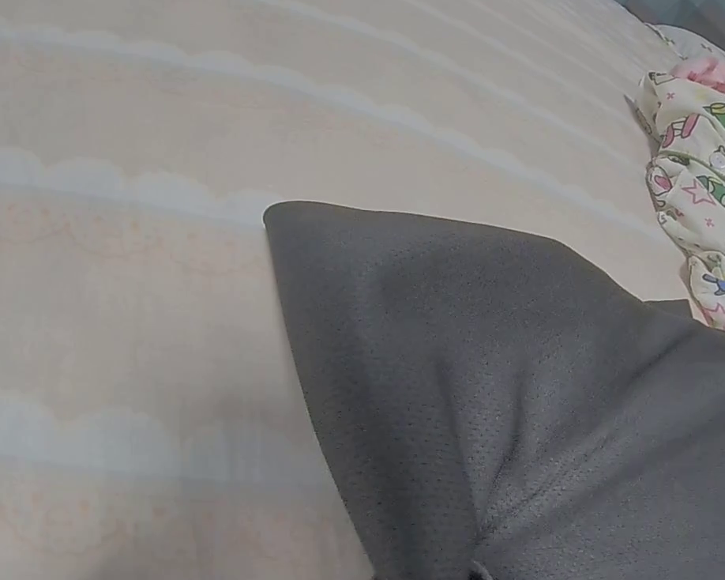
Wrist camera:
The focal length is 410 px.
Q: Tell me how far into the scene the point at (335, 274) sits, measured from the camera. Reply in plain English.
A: In camera coordinates, the point at (335, 274) has a depth of 12.6 centimeters.
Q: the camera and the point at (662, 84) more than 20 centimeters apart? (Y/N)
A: Y
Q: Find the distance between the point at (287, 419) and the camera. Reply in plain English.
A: The depth of the point at (287, 419) is 10.3 centimeters.
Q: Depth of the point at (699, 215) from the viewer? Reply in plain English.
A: The point at (699, 215) has a depth from the camera of 23.9 centimeters.
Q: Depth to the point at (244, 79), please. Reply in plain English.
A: The estimated depth of the point at (244, 79) from the camera is 16.5 centimeters.
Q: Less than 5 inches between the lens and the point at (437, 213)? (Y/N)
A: N
